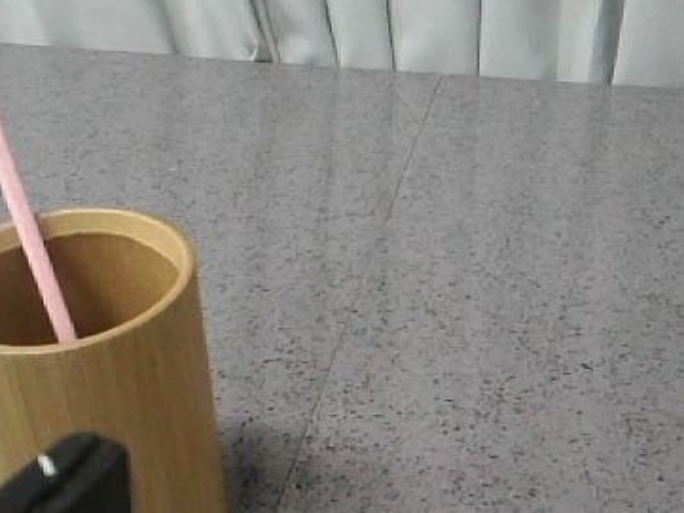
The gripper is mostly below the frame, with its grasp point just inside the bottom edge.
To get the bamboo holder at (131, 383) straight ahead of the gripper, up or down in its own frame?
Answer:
Go down.
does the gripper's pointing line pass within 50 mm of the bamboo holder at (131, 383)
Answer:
No.
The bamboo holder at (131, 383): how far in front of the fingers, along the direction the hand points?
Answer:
0.149 m in the pointing direction.
